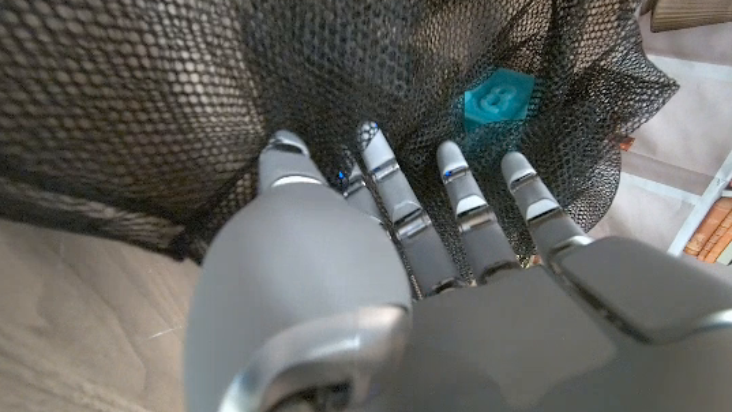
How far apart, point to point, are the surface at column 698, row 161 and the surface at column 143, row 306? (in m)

0.730 metres

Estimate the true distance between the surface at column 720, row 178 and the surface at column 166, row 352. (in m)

Around 0.741 metres.

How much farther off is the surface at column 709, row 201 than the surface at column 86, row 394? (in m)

Roughly 0.346 metres.

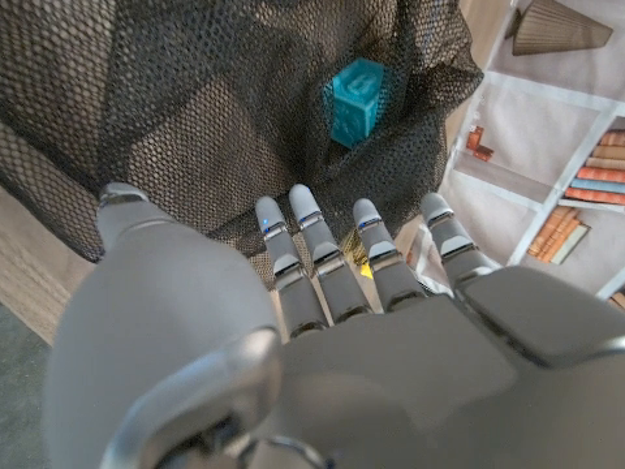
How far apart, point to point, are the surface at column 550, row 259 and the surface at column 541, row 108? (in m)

0.302 metres

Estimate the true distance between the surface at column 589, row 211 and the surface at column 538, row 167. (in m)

Around 0.113 metres.

